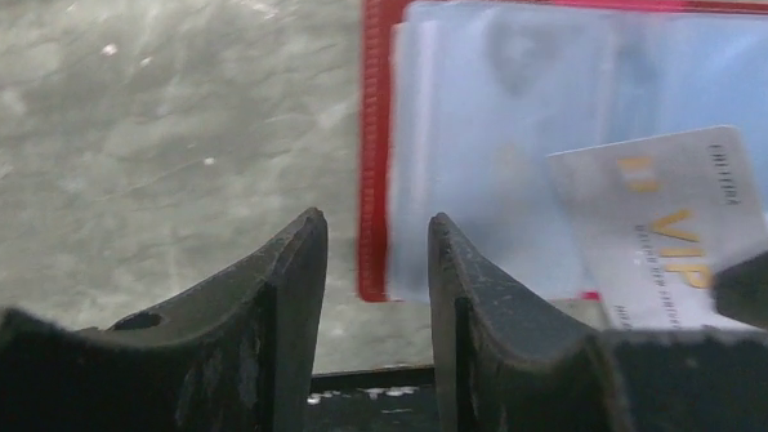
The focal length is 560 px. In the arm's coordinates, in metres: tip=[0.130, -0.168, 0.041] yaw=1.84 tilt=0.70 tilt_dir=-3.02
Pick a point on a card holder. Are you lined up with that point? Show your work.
Card holder: at (602, 76)
Going straight down, the gripper lands at: (368, 188)
Offset right in the image: about 0.070 m
Offset up in the image: about 0.038 m
Image right, in the arm's axes = (cos(yaw), sin(yaw)) = (cos(1.84), sin(1.84)) = (-0.266, 0.964)
Image up, in the arm's axes = (-sin(yaw), cos(yaw)) = (-0.964, -0.266)
Move = offset right * image right + offset up * image up = 0.070 * (-0.266, 0.964) + 0.038 * (-0.964, -0.266) = (-0.055, 0.057) m
Goal = tip + move = (0.130, -0.168) + (-0.055, 0.057) = (0.075, -0.111) m
Length of the move = sqrt((-0.055)^2 + 0.057^2) = 0.079 m
Lined up (within 0.02 m)? 0.079 >= 0.02, so no
